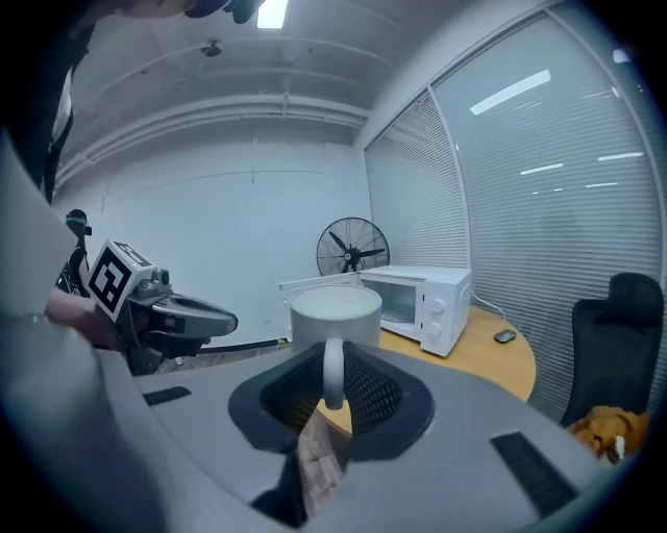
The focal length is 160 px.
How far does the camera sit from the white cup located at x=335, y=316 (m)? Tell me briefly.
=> The white cup located at x=335, y=316 appears at a camera distance of 0.113 meters.
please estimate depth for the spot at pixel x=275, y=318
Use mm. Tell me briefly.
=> The distance between the lens and the spot at pixel x=275, y=318 is 1804 millimeters.
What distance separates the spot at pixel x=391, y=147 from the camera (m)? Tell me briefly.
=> From where the picture was taken, the spot at pixel x=391, y=147 is about 1.296 meters away.
